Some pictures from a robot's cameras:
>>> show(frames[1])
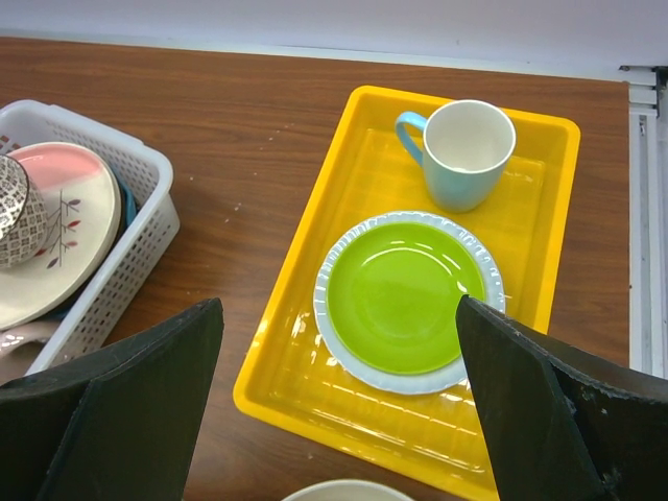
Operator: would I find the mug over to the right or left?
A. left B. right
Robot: B. right
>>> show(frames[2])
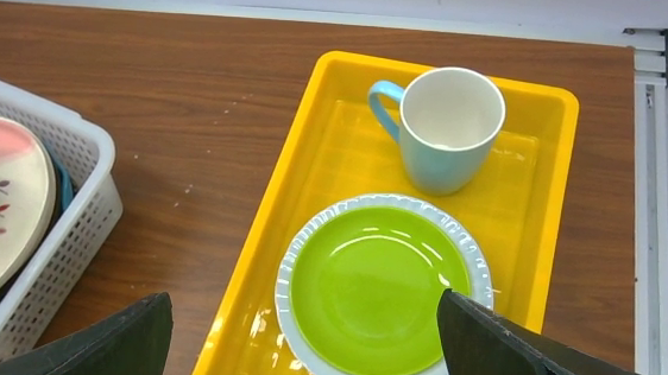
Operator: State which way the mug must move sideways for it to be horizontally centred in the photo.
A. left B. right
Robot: A. left
